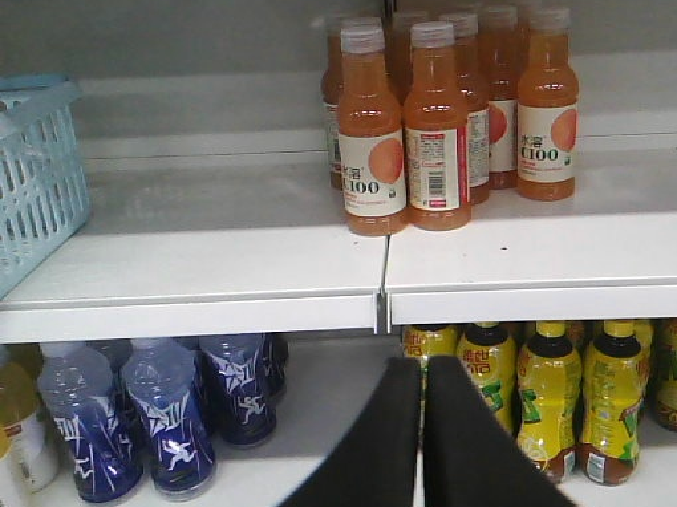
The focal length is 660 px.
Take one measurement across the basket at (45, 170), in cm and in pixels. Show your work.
Actual size ~ 19.3 cm
Opposite edges: (45, 76), (45, 259)
Size in the image = 259 - 76 = 183 px
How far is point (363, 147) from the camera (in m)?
0.615
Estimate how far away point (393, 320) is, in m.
0.562
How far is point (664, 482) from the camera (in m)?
0.729
